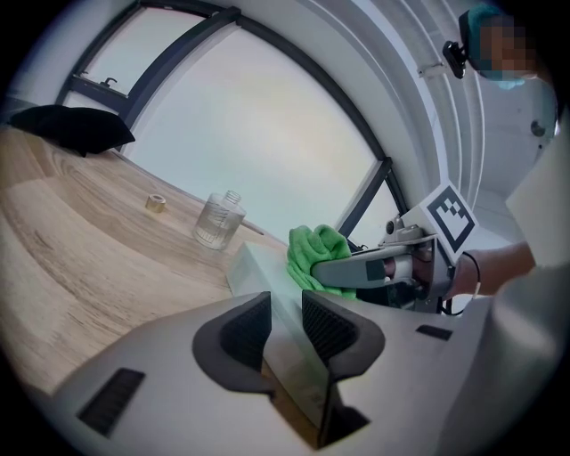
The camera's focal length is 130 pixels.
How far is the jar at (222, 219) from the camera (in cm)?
19.7
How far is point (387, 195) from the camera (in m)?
1.150
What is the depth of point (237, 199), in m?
0.214
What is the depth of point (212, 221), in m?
0.185
